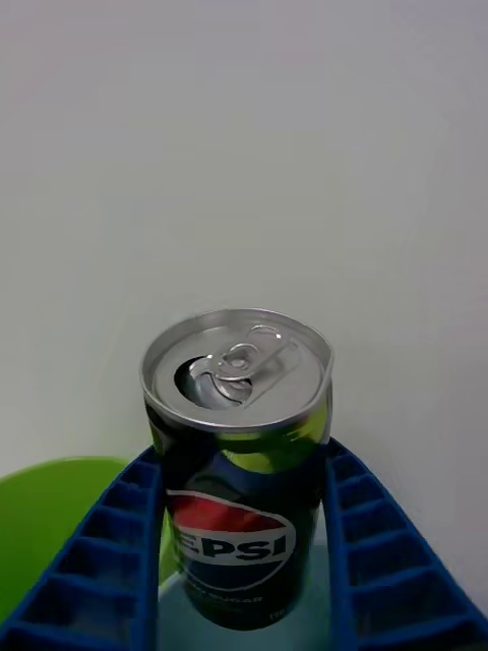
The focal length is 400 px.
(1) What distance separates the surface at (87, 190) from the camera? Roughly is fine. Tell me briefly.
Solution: Somewhere near 29 cm.
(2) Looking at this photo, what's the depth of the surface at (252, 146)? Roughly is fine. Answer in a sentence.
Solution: The surface at (252, 146) sits about 25 cm away.
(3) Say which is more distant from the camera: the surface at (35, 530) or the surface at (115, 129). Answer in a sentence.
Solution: I think the surface at (35, 530).
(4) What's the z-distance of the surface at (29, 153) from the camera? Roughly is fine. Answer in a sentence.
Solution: It's roughly 30 cm from the lens.
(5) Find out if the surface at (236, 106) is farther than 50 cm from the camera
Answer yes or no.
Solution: no
